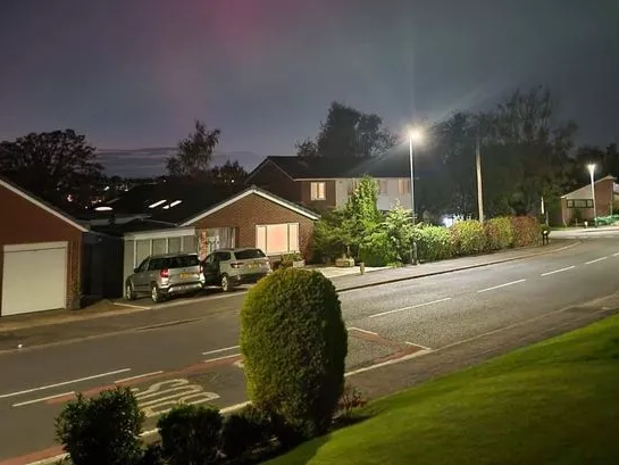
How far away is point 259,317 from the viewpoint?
24.3 feet

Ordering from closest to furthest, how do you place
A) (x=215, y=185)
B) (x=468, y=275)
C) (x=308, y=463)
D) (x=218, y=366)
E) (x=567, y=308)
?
(x=308, y=463)
(x=218, y=366)
(x=567, y=308)
(x=468, y=275)
(x=215, y=185)

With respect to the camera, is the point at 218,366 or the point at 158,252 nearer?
the point at 218,366

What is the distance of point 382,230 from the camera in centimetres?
3315

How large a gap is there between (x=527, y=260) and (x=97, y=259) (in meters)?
23.3

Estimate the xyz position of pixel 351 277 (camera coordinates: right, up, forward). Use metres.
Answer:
(2.04, -2.20, 27.78)

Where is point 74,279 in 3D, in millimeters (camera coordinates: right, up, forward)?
(-9161, -1815, 22362)

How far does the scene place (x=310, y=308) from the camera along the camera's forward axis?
7383mm

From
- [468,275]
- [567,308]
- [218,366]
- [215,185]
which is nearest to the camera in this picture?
[218,366]

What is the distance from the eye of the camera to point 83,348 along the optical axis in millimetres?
15872

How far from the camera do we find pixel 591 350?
9.60 meters

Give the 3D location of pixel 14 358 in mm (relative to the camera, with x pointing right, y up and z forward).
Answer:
(-7716, -3295, 15000)

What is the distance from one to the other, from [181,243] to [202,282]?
17.4 ft

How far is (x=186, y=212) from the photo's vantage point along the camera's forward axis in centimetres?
3029

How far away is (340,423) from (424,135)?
218 ft

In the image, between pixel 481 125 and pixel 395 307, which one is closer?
pixel 395 307

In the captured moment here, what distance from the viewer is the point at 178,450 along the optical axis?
6.58m

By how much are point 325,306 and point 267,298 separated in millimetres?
763

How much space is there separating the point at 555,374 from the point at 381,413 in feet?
8.11

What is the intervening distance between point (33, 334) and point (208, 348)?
6.58 meters

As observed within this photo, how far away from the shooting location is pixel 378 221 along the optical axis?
33680 mm

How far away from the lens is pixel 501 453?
16.7 feet

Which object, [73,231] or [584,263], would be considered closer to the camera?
[73,231]
